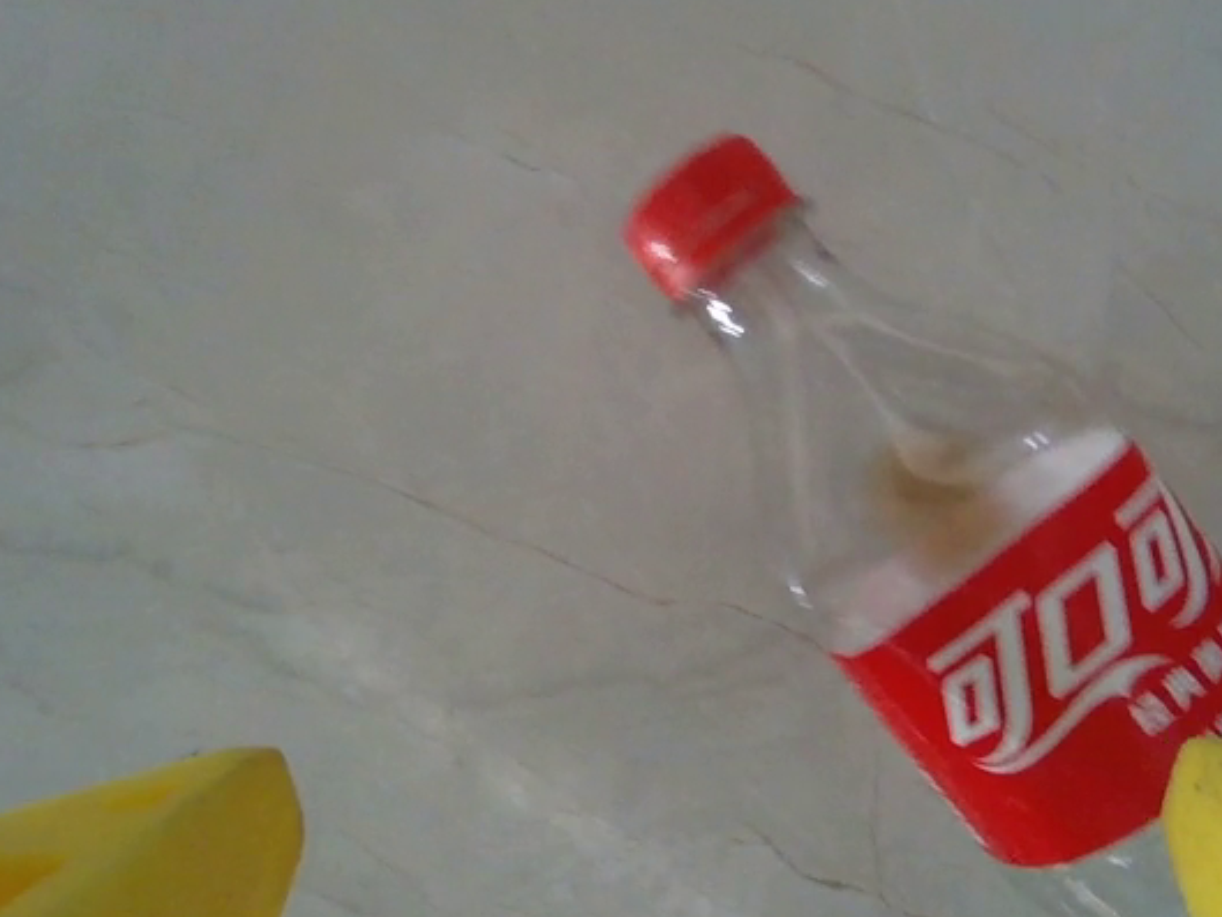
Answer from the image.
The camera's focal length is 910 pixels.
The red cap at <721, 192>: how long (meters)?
0.028 meters.
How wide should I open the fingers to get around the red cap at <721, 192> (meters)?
0.018 meters.
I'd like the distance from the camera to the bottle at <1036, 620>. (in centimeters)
13.6 centimeters.
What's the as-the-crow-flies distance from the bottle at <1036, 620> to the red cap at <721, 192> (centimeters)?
8.5 centimeters.
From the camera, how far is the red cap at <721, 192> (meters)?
0.152 meters.
